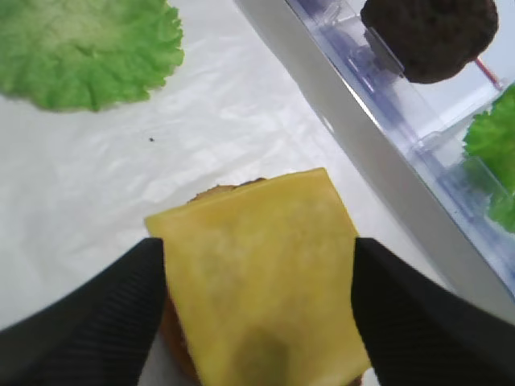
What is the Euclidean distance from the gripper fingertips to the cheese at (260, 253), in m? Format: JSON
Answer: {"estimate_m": 0.027}
